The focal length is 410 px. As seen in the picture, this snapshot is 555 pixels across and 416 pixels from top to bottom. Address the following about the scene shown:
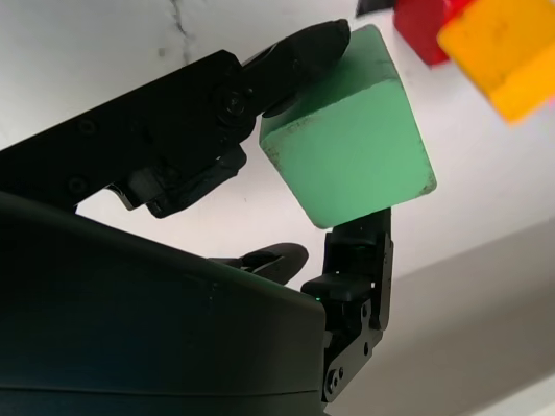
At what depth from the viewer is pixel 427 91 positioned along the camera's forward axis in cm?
33.0

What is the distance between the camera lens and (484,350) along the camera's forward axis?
0.74 m

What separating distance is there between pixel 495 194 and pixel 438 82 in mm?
314

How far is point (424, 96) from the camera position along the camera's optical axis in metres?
0.33

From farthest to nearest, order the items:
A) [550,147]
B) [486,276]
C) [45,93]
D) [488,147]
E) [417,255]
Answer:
1. [486,276]
2. [417,255]
3. [550,147]
4. [488,147]
5. [45,93]

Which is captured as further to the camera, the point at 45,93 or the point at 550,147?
the point at 550,147

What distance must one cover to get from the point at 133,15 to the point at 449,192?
428 mm

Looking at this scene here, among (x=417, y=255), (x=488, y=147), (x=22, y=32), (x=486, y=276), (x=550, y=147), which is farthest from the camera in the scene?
(x=486, y=276)

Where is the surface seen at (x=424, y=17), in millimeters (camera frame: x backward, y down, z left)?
(-222, -106, -82)

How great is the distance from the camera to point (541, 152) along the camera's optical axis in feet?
1.67

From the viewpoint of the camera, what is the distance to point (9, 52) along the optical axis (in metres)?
0.20

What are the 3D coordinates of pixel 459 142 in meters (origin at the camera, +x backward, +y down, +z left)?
(-0.416, -0.068, -0.188)

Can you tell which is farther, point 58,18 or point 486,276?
point 486,276

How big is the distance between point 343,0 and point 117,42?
128 millimetres

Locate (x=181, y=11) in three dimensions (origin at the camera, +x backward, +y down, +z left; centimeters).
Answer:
(-20.8, -10.0, 4.9)

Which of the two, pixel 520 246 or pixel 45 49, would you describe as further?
pixel 520 246

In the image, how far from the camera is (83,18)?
0.637 feet

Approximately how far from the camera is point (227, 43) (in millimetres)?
233

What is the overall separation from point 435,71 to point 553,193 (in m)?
0.49

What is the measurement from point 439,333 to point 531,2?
2.238 ft

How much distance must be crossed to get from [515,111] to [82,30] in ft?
0.71

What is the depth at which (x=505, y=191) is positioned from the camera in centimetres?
57.5

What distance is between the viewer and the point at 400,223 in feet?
1.76
